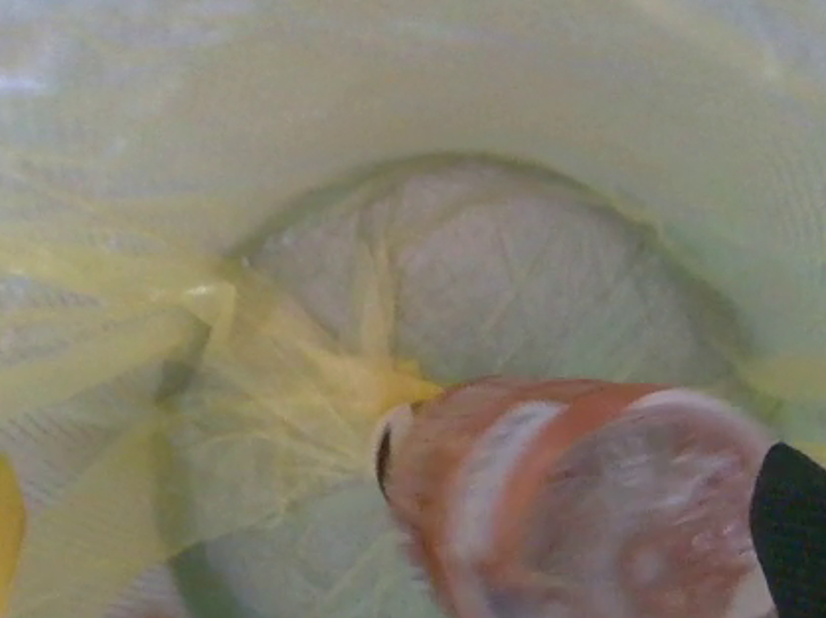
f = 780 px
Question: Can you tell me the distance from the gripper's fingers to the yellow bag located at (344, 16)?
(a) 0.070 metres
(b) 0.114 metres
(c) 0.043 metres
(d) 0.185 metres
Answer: (a) 0.070 metres

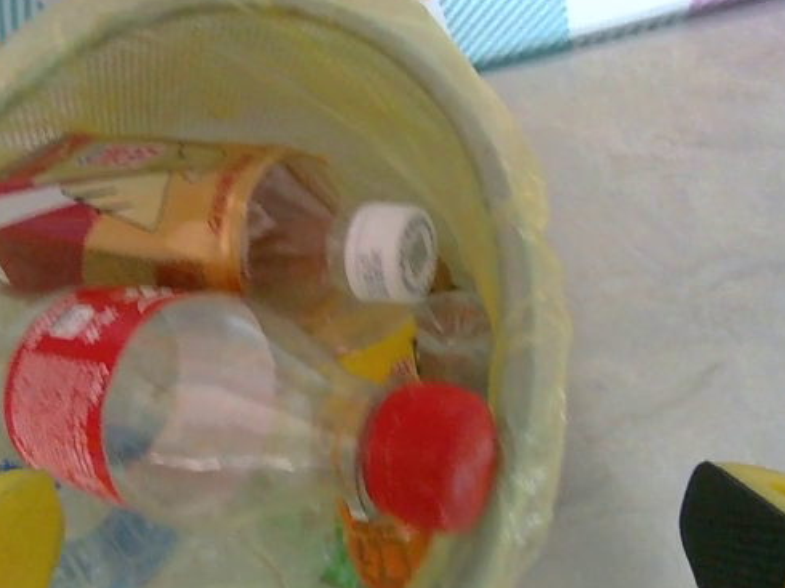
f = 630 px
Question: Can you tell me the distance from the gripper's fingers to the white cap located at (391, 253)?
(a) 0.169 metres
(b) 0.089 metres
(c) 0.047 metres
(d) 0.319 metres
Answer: (b) 0.089 metres

